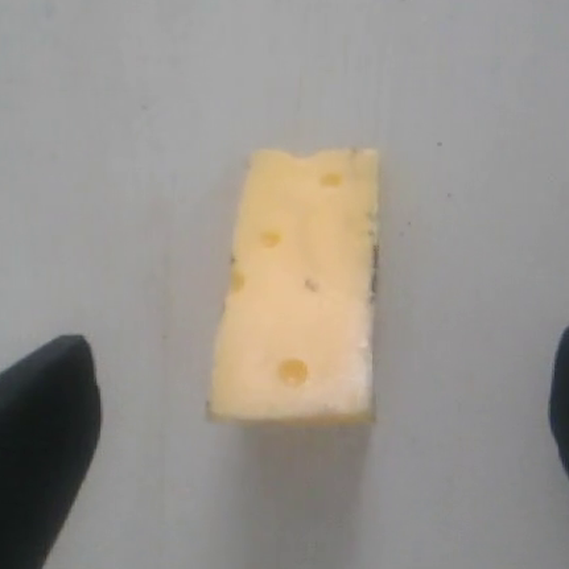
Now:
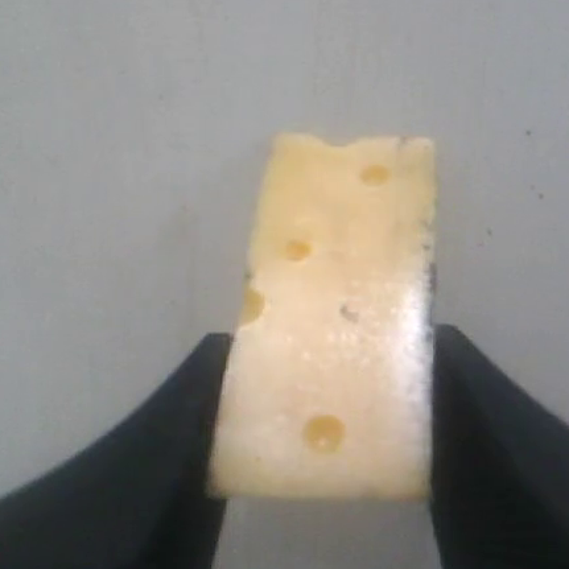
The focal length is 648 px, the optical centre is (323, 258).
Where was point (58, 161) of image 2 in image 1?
[55, 158]
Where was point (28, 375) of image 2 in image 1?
[24, 337]
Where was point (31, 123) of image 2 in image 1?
[33, 126]
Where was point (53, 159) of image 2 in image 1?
[51, 156]
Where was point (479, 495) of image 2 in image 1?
on the gripper
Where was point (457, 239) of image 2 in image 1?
[384, 231]
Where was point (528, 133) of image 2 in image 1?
[442, 147]
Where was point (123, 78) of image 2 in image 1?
[112, 91]
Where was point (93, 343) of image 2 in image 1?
[80, 311]
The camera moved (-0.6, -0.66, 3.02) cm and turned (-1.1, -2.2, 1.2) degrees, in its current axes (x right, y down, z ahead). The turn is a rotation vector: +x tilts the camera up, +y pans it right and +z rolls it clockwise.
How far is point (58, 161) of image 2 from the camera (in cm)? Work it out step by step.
In image 1: (55, 158)
Lens distortion: small
Corrected for the turn = (55, 158) rotated by (1.1, 2.2, -1.2) degrees = (81, 152)
Disparity in x = 81 - 58 = 23 px
Pixels from centre = 81 - 323 = -242 px
Depth = (focal length * move right - pixels from centre * move ahead) / disparity = (648 * (-0.6) - (-242) * 3.02) / 23 = (-388.8 - (-730.84)) / 23 = 342.04 / 23 = 14.9 cm
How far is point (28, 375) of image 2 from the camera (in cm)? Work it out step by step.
In image 1: (24, 337)
Lens distortion: small
Corrected for the turn = (24, 337) rotated by (1.1, 2.2, -1.2) degrees = (56, 329)
Disparity in y = 329 - 375 = -46 px
Pixels from centre = 329 - 258 = 71 px
Depth = (focal length * move down - pixels from centre * move ahead) / disparity = (648 * (-0.66) - 71 * 3.02) / (-46) = (-427.68 - 214.42) / (-46) = -642.1 / (-46) = 14.0 cm
